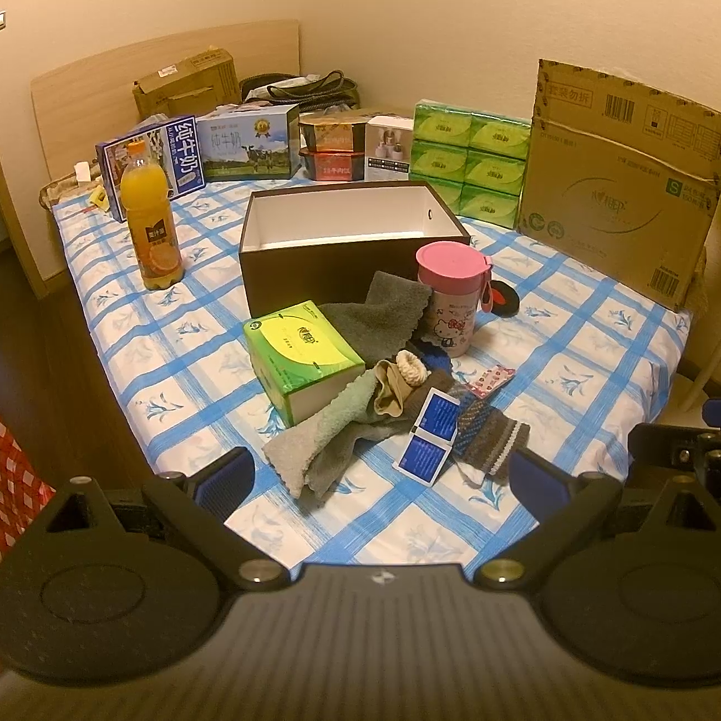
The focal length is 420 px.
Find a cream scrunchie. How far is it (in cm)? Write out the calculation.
Position in the image: (412, 365)
Opposite edges: (399, 351), (422, 383)
Span in the image = sqrt((422 - 399)^2 + (383 - 351)^2) = 39 px
True span: about 4.7 cm
Distance = focal length * true span / span in the image = 420 * 4.7 / 39 = 50.6 cm
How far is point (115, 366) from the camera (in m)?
0.539
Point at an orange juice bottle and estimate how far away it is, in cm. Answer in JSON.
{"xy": [150, 221], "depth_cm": 60.5}
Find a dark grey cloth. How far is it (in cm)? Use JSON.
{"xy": [379, 316], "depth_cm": 51.1}
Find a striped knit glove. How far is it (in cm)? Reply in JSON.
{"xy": [490, 437], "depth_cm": 44.4}
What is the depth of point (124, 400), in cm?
49.6
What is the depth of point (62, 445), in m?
0.980
